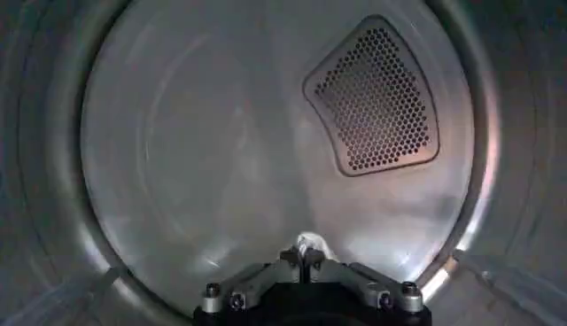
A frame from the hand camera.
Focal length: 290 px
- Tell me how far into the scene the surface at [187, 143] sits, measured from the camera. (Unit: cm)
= 44.8
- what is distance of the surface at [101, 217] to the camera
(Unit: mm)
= 439
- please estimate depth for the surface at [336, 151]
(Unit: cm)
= 45.6
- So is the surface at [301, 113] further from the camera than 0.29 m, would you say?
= yep
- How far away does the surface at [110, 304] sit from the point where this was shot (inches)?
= 16.1
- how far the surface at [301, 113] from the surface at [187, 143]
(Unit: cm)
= 18.1
